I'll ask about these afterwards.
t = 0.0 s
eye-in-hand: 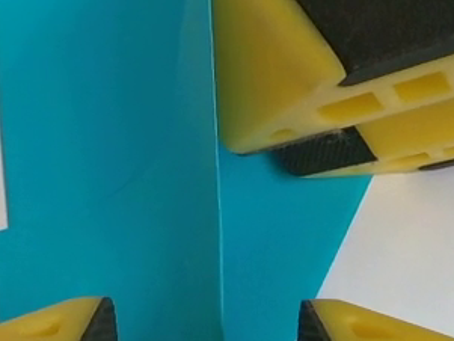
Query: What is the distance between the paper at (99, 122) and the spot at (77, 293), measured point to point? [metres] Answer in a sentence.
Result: Going straight from the paper at (99, 122) to the spot at (77, 293) covers 0.044 m.
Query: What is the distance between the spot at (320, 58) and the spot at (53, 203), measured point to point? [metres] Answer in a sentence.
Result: The actual distance between the spot at (320, 58) and the spot at (53, 203) is close to 0.080 m.
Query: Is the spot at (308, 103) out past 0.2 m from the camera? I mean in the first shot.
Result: no
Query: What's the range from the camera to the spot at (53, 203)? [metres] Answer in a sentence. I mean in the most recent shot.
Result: The spot at (53, 203) is at a depth of 0.138 m.
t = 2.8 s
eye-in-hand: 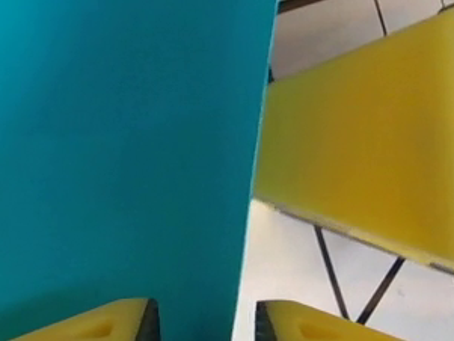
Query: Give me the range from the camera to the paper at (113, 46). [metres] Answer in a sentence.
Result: The paper at (113, 46) lies at roughly 0.114 m from the camera.
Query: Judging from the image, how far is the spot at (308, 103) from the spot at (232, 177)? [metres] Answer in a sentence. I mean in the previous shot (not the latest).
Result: The distance from the spot at (308, 103) to the spot at (232, 177) is 0.060 m.
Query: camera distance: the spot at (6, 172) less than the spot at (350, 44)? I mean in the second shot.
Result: yes
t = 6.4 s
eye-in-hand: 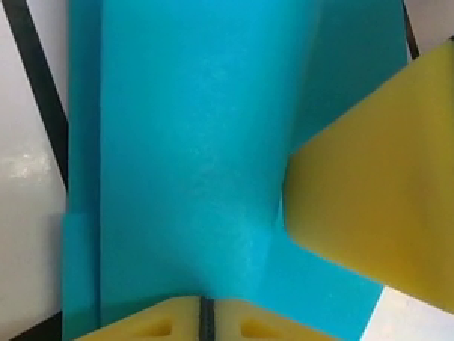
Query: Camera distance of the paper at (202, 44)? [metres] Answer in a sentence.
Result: The depth of the paper at (202, 44) is 0.092 m.
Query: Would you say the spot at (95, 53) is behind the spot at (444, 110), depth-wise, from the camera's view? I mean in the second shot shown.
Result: yes
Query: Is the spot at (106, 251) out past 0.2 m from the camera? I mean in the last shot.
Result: no
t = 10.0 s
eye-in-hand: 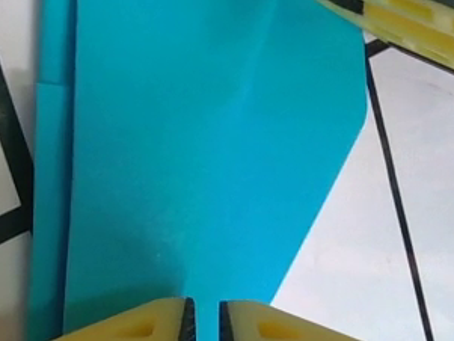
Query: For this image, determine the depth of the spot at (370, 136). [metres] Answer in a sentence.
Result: The estimated depth of the spot at (370, 136) from the camera is 0.160 m.
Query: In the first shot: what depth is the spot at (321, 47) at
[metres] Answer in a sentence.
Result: The spot at (321, 47) sits 0.085 m from the camera.
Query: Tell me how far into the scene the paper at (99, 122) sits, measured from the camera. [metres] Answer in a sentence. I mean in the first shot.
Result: The camera sees the paper at (99, 122) at a depth of 0.152 m.
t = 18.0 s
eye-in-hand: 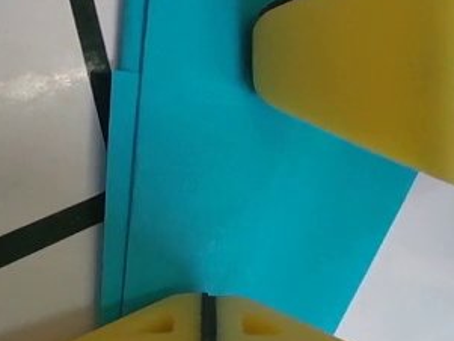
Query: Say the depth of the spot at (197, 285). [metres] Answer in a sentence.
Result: From the look of it, the spot at (197, 285) is 0.100 m from the camera.
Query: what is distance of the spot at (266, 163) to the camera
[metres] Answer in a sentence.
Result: The distance between the lens and the spot at (266, 163) is 0.109 m.
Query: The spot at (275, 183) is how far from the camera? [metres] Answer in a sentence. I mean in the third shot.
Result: From where the picture was taken, the spot at (275, 183) is about 0.103 m away.
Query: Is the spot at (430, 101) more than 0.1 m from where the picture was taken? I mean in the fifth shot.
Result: no
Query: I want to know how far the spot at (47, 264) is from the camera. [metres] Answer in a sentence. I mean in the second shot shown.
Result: The spot at (47, 264) sits 0.100 m from the camera.
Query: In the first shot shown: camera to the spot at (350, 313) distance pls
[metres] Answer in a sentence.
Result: The distance from the camera to the spot at (350, 313) is 0.087 m.
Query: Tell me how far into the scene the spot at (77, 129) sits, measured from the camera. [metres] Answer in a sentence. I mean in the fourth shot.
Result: The camera sees the spot at (77, 129) at a depth of 0.094 m.
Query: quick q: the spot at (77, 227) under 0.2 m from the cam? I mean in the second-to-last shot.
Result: yes
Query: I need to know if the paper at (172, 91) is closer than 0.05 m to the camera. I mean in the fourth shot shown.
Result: no
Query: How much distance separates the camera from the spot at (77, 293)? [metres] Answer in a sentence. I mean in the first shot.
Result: The camera is separated from the spot at (77, 293) by 0.129 m.
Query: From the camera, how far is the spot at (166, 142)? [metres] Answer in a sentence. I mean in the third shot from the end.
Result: The range from the camera to the spot at (166, 142) is 0.091 m.
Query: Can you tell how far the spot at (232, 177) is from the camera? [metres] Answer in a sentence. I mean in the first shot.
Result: Relative to the camera, the spot at (232, 177) sits at a depth of 0.150 m.
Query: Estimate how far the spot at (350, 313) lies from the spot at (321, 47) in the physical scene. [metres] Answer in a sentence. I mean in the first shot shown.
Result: The 3D distance between the spot at (321, 47) and the spot at (350, 313) comes to 0.038 m.
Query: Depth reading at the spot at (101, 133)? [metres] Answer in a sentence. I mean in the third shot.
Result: The depth at the spot at (101, 133) is 0.090 m.
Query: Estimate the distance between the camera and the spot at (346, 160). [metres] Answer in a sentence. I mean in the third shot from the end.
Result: Relative to the camera, the spot at (346, 160) sits at a depth of 0.090 m.
